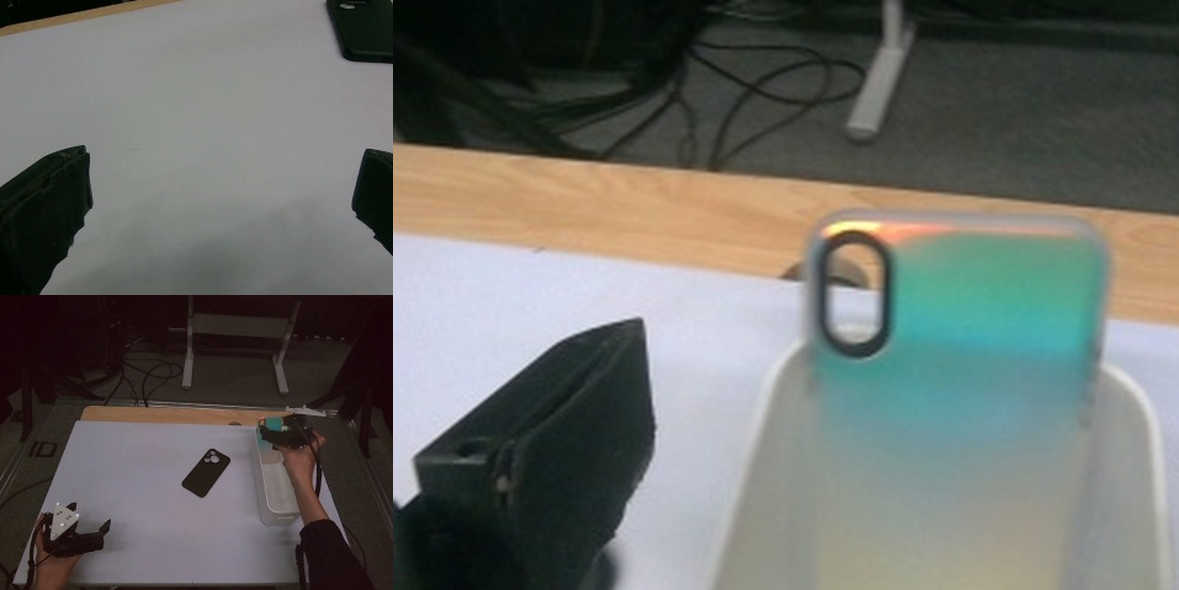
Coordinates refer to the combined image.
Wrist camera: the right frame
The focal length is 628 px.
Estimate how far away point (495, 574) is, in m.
0.06
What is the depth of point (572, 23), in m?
1.33
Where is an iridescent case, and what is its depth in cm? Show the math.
Pixel: (953, 393)
Edge pixels: (816, 436), (1086, 442)
Span in pixels = sqrt((1086 - 816)^2 + (442 - 436)^2) = 270 px
Real span: about 7.3 cm
Distance from the camera = focal length * real span / span in pixels = 628 * 7.3 / 270 = 17.0 cm
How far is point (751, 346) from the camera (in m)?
0.29
